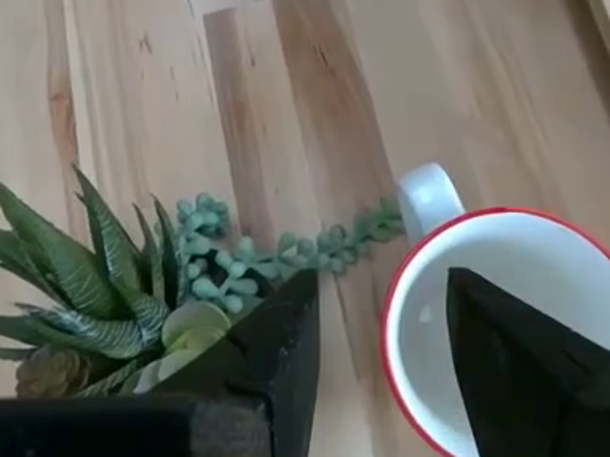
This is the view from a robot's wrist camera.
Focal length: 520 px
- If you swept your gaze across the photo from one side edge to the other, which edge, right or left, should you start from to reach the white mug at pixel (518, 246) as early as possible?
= right
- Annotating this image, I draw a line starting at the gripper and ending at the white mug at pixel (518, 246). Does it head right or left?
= right
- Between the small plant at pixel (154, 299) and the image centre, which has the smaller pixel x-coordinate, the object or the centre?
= the object
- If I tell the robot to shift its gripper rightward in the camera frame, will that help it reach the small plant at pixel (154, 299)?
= no
